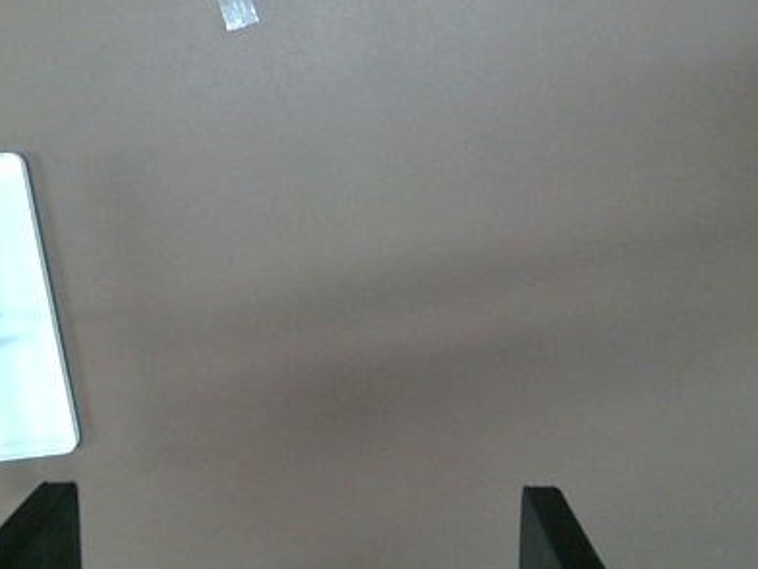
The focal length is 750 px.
The Euclidean distance from the gripper fingertips to the small tape square at 234,8 is 44.8 cm.
